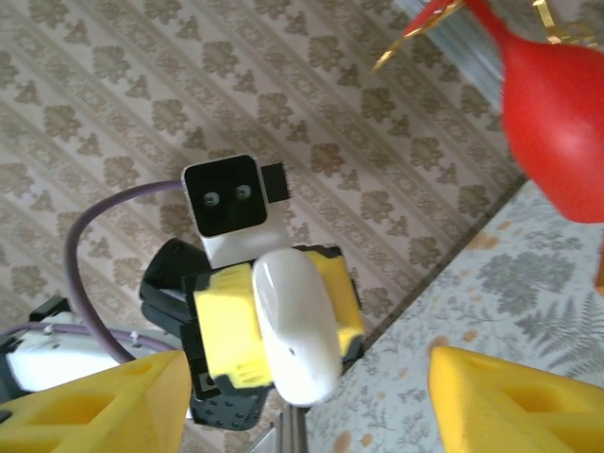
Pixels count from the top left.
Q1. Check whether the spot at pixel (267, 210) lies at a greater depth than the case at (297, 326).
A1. yes

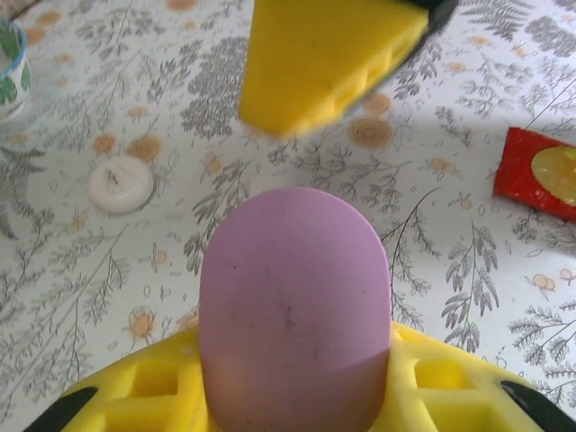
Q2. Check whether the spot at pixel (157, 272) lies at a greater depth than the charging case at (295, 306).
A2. yes

